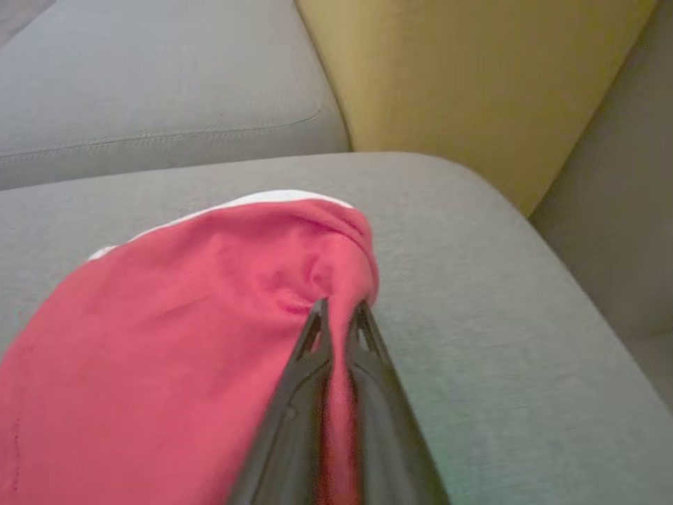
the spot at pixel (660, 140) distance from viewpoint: 40.5 cm
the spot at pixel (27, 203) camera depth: 27.7 cm
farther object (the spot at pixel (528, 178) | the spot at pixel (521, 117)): the spot at pixel (528, 178)
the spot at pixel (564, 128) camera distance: 44.2 cm
